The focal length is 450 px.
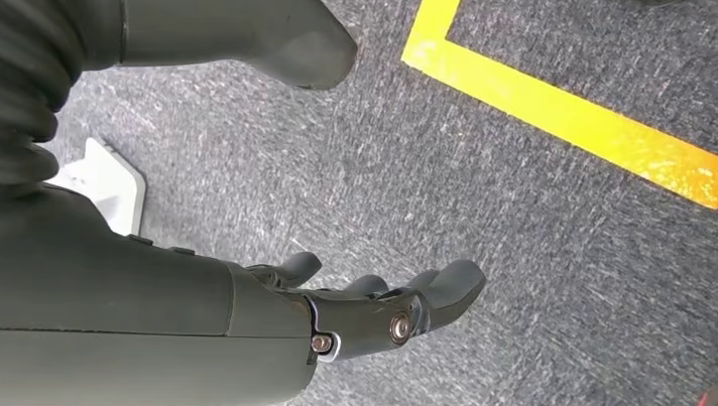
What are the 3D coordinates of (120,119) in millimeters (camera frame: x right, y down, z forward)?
(-693, -244, 1303)

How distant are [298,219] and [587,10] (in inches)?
25.17

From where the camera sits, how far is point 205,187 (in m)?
1.132

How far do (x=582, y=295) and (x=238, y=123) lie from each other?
29.79 inches

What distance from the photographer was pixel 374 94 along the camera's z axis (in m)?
0.777

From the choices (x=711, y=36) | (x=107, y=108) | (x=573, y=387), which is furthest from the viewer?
(x=107, y=108)

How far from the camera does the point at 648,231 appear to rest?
0.579 m

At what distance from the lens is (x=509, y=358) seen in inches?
29.21

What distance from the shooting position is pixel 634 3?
1.742ft

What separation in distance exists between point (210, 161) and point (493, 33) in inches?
28.79

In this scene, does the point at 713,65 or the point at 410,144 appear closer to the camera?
the point at 713,65

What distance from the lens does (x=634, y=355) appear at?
2.048 ft

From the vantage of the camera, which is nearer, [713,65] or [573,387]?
[713,65]

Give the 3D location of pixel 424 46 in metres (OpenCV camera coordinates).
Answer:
(0.103, -0.248, 0.705)

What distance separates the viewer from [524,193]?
0.665 m

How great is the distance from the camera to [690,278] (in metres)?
0.563

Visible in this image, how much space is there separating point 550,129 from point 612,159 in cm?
8.9

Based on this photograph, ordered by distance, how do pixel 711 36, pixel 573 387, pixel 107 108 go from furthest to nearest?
pixel 107 108
pixel 573 387
pixel 711 36

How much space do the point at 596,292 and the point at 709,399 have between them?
0.172 metres

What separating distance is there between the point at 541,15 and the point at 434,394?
67.2 cm

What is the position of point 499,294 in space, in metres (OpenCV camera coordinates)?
(0.227, 0.148, 0.728)

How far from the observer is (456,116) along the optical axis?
2.296 feet

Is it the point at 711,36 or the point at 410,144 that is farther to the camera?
the point at 410,144
